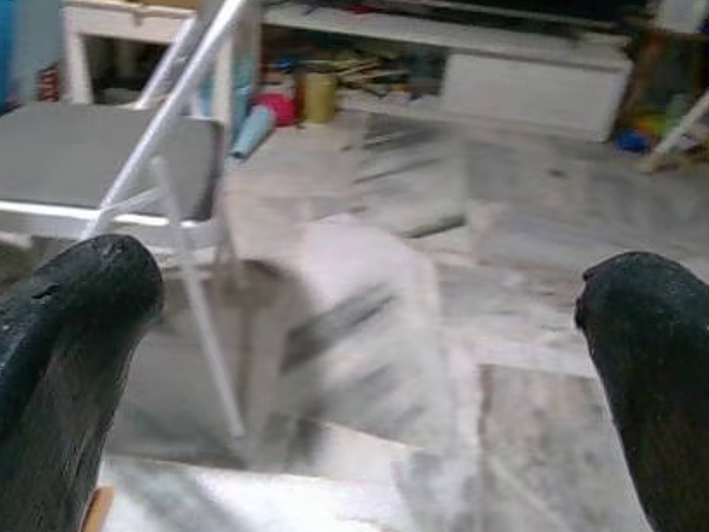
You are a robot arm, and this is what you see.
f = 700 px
Point (209, 531) or point (471, 384), farther from camera?
point (471, 384)

Point (269, 413) or point (150, 316), farther from camera?
point (269, 413)

For this image, determine the depth of point (551, 449).
47.7 inches

Tell me how far into the scene point (577, 500) sits, measured from the camera.
44.6 inches

How far is point (326, 432) away from point (577, 500)?
16.1 inches

What depth does the camera see point (326, 432) at?
46.1 inches

Measure how far point (269, 413) and point (551, 449) are from each other.
19.0 inches

